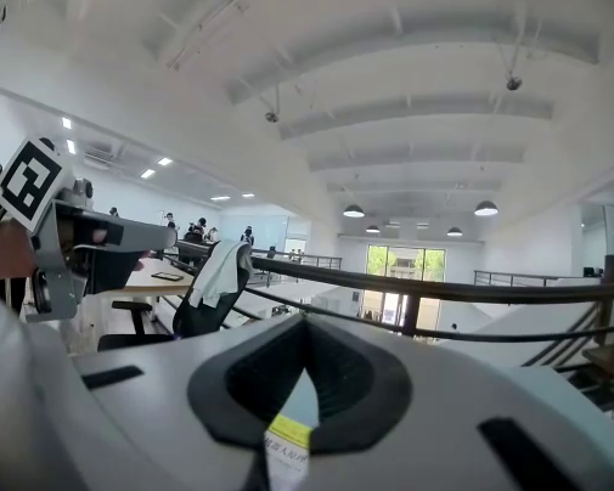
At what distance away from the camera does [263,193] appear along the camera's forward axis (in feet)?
11.981

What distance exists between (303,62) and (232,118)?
156.7 centimetres

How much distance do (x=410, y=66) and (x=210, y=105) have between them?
3.134m

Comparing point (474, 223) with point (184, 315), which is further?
point (474, 223)

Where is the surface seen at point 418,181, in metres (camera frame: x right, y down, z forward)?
(3.162, -1.754, 4.458)

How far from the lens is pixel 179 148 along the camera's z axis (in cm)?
207.6

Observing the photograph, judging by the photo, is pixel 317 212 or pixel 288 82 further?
pixel 317 212

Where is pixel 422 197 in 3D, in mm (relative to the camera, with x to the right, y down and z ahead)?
(3603, -1441, 4980)

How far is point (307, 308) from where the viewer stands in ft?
3.454

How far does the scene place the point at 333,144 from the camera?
155.88 inches

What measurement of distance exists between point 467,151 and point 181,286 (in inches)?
218.04

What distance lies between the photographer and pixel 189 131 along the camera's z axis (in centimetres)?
212.5

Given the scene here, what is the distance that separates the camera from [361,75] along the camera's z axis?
203.0 centimetres

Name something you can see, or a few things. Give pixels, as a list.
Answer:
- book (285, 453)

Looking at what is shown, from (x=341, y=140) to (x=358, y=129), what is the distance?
0.529 meters

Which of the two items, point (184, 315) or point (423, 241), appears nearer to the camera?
point (184, 315)

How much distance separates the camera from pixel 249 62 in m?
1.841

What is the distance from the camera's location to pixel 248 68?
195.2 centimetres
